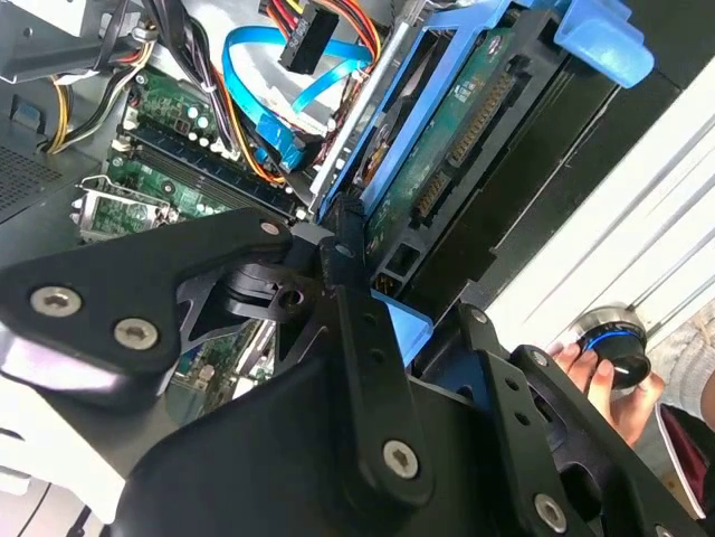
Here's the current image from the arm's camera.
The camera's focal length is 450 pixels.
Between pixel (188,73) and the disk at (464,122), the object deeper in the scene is pixel (188,73).
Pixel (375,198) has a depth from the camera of 0.15 m.
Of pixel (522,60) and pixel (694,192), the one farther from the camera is pixel (694,192).
